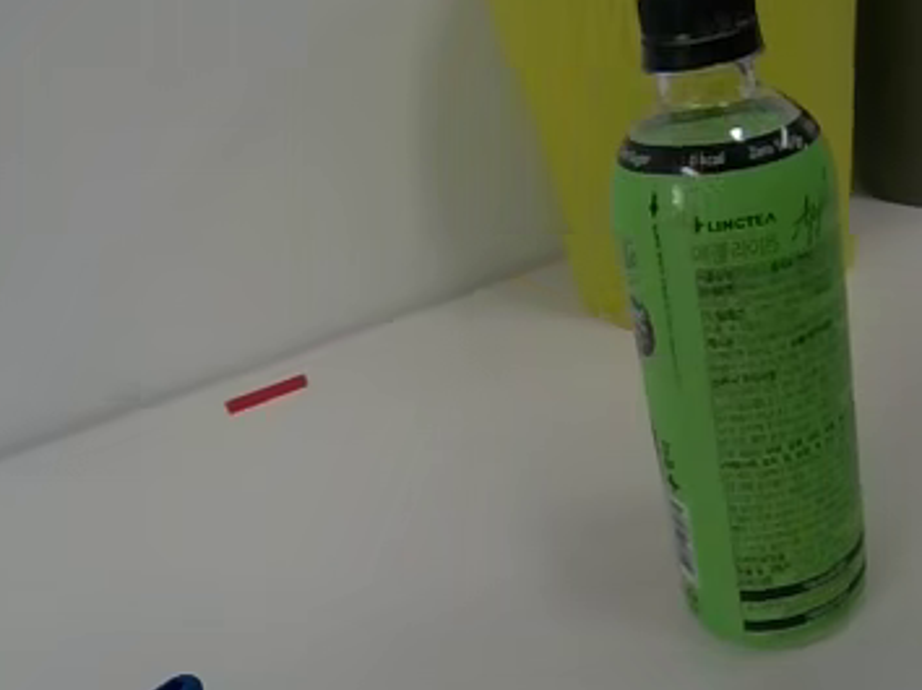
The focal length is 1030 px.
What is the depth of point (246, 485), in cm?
49.6
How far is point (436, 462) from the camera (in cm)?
48.1
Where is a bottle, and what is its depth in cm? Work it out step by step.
Pixel: (748, 347)
Edges: (630, 313), (846, 295)
Size in pixels = √((846 - 630)² + (313 - 295)²) = 217 px
Real size ≈ 6.0 cm
Distance from the camera = focal length × real size / size in pixels = 1030 × 6.0 / 217 = 28.5 cm
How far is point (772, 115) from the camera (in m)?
0.262
